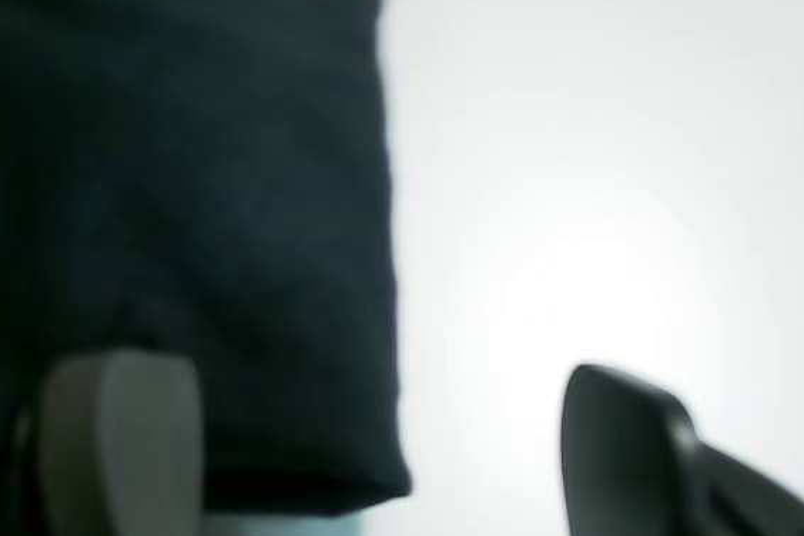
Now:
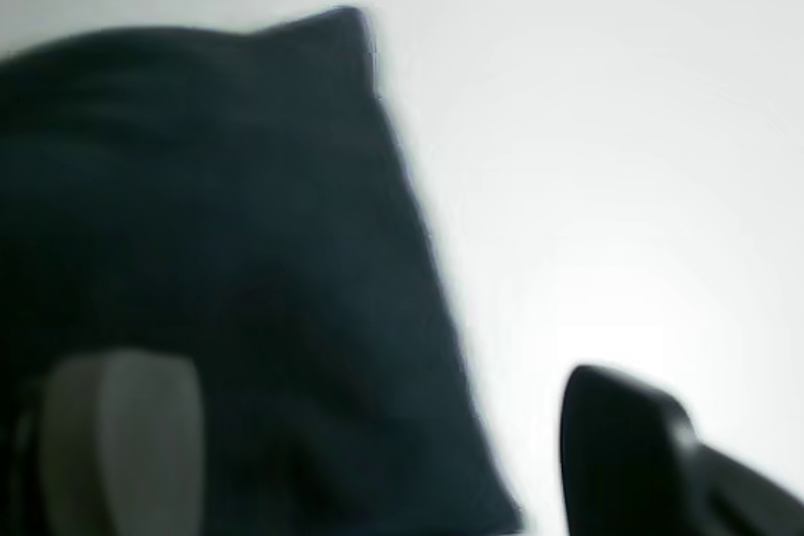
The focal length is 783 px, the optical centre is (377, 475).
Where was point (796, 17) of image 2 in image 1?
out of view
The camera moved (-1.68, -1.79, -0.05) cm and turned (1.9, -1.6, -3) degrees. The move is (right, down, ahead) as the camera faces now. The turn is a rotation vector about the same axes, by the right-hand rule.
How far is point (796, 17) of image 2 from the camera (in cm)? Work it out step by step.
In image 1: out of view, so can't triangulate
Depth by eye ≈ 26.4 cm
